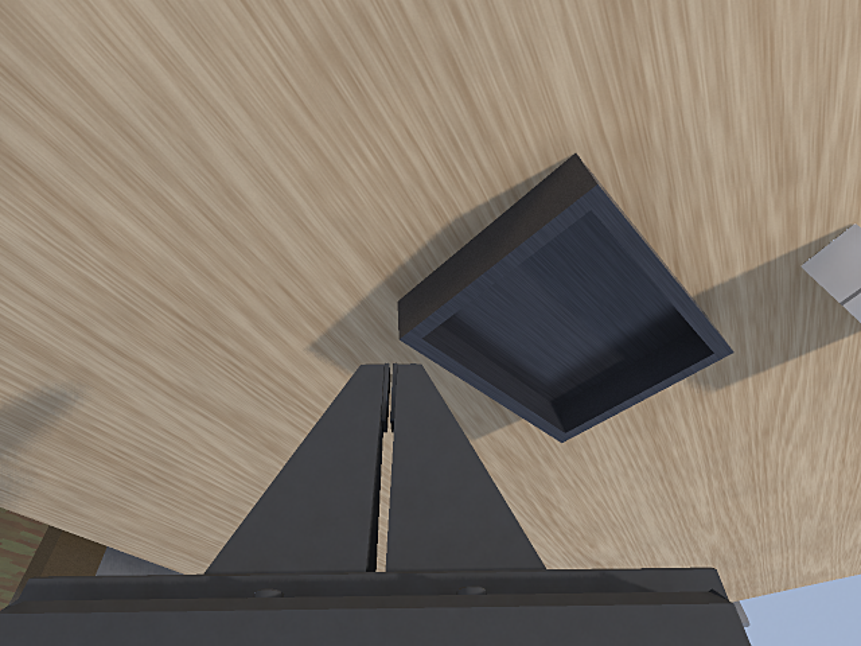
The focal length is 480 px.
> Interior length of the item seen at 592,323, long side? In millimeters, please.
118
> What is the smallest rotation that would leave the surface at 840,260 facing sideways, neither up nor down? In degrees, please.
0
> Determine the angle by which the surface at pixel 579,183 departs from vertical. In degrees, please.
0
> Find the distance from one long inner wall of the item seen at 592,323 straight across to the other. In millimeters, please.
89
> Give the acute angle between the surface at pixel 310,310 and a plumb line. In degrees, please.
90
